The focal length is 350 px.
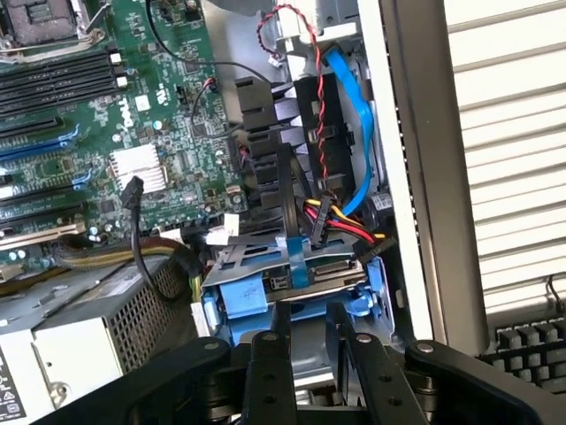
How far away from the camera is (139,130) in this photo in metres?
0.335

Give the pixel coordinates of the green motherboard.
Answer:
(132,115)

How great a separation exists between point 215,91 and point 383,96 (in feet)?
0.615

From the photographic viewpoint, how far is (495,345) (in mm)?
367

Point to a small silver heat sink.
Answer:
(139, 166)

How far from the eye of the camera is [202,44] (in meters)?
0.325

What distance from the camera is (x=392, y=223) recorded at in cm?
20.5

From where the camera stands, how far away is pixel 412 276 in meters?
0.204

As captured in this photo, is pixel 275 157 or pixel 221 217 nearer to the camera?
pixel 275 157

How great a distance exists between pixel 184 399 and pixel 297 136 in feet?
0.668

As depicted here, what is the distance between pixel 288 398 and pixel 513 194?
1.304 feet

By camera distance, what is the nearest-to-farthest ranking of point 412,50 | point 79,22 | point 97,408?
point 97,408 < point 412,50 < point 79,22

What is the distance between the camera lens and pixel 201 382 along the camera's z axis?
94 millimetres

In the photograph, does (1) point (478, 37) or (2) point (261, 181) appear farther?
(1) point (478, 37)

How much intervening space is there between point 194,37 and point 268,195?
0.574 feet

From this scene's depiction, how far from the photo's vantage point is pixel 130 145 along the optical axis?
0.338 metres

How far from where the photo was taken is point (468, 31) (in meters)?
0.348

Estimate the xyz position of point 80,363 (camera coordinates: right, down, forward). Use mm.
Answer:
(-125, 91, 213)

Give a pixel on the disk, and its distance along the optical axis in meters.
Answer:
(251, 297), 0.218 meters

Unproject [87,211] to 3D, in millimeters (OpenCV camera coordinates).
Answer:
(-196, -5, 347)
